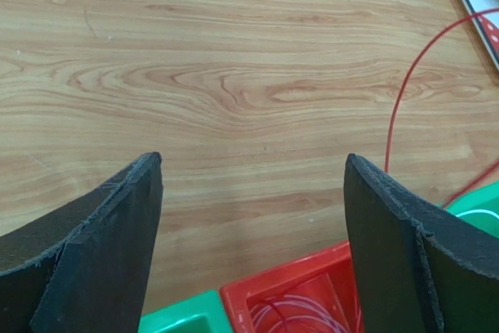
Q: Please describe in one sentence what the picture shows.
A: The picture shows a wooden-patterned surface viewed between two dark gripper fingers, with red and green containers holding cables along the bottom and a red cable extending across the right side.
Q: Robot, how far are your fingertips from the bins at (302, 296) in inches? Roughly is fine. Just the number.
A: 9
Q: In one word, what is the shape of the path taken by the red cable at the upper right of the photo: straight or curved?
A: Curved
